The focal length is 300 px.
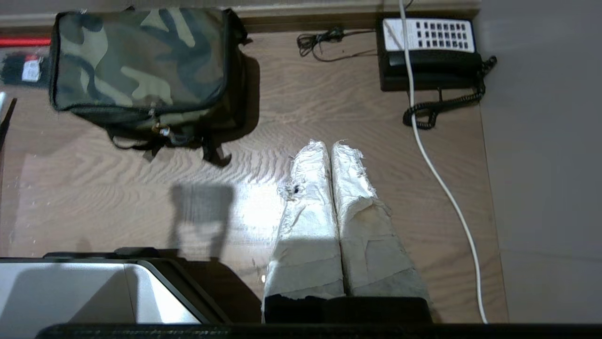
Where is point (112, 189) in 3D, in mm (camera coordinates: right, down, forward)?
(-427, 41, 676)

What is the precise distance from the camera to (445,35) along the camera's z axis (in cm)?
66.8

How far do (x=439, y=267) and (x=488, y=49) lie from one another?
0.470 metres

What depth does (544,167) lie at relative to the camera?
1.621 ft

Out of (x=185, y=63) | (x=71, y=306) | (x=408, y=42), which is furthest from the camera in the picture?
(x=408, y=42)

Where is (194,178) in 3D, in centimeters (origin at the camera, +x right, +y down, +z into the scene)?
(-24.1, 1.6, 67.5)

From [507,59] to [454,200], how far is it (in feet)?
0.966

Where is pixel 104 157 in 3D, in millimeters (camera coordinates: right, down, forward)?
(-456, -31, 694)

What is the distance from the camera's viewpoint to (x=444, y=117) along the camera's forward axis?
0.678 meters

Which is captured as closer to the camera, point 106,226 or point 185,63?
point 185,63

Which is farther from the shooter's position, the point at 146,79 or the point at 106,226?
the point at 106,226

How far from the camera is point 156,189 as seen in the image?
0.672 metres

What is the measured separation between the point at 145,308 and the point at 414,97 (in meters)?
0.642

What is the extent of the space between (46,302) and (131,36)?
44.1cm

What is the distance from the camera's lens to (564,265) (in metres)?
0.462

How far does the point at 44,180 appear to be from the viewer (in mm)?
687

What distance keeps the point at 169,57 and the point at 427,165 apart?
55.5 cm

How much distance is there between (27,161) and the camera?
2.295 ft

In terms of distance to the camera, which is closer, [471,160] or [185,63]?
[185,63]

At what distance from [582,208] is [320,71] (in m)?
0.538

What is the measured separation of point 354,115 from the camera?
690 mm

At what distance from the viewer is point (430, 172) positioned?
0.657 m

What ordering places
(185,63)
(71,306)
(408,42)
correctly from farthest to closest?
(408,42), (185,63), (71,306)
